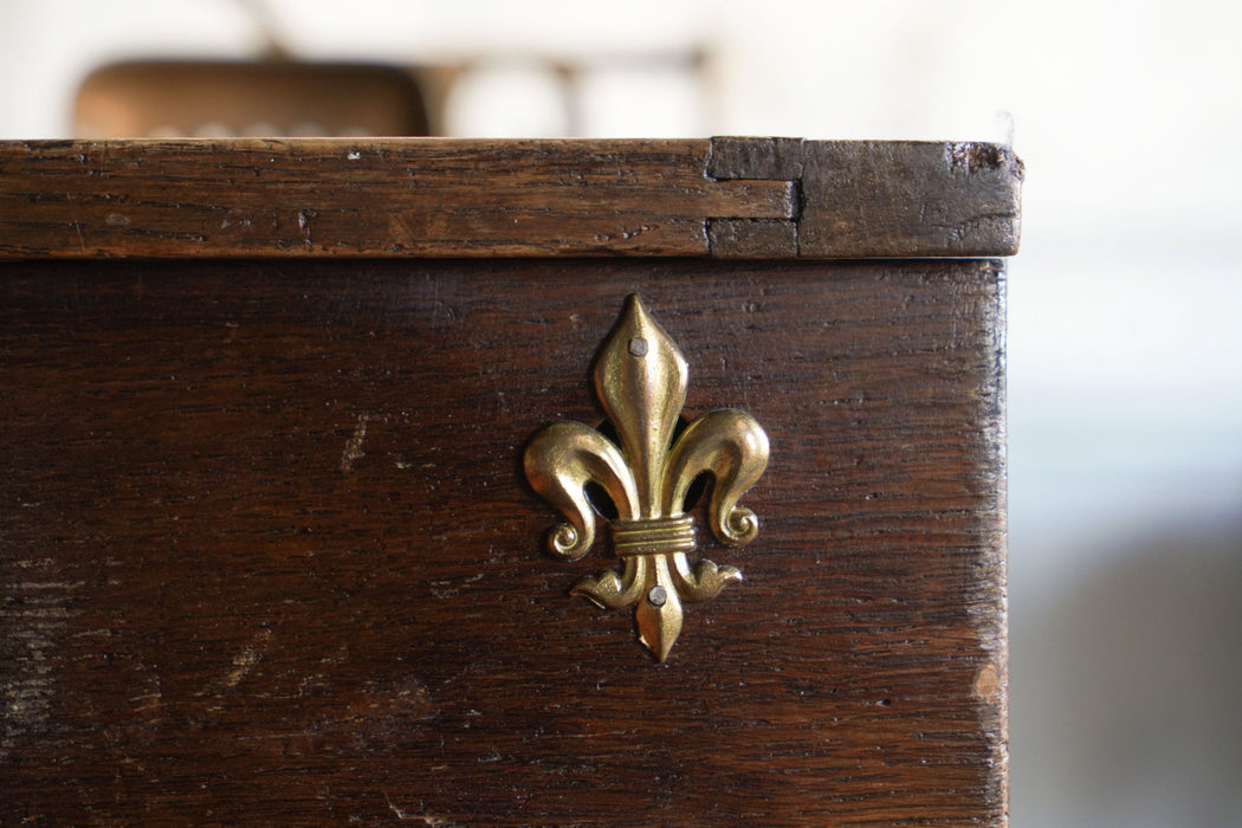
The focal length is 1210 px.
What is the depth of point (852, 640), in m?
0.219
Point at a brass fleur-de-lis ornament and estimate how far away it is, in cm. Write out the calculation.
Pixel: (649, 479)
Opposite edges: (632, 296), (662, 660)
Size in the image = sqrt((662 - 632)**2 + (660 - 296)**2) = 365 px
Physical size ~ 6.5 cm
Distance from the camera = focal length * physical size / size in the image = 1210 * 6.5 / 365 = 21.5 cm
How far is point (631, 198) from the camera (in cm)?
21.1
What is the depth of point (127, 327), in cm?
21.4
